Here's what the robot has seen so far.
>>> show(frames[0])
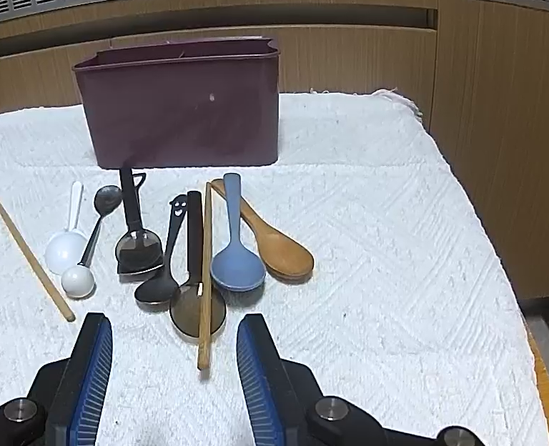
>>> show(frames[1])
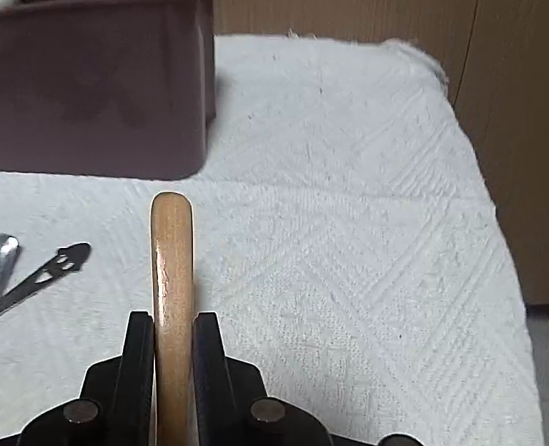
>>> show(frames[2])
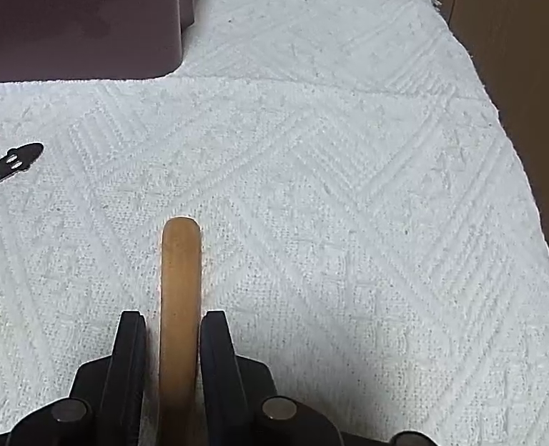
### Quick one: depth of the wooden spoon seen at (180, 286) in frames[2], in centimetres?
about 13.4 cm

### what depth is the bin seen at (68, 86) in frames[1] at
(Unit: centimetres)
about 19.2 cm

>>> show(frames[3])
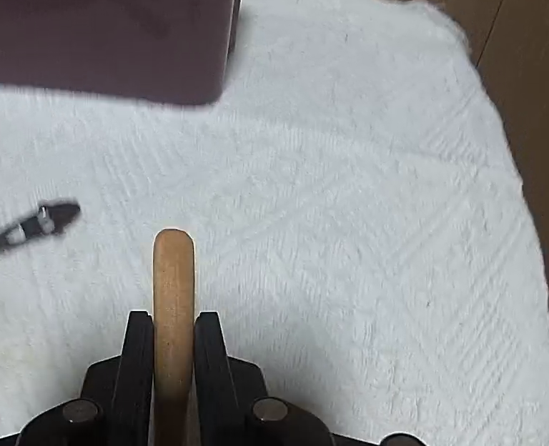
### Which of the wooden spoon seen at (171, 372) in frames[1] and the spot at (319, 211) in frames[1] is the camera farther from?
the spot at (319, 211) in frames[1]

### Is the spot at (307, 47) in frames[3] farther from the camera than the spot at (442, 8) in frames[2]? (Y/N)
N

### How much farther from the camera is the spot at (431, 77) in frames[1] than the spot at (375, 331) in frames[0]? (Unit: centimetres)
8.6 cm

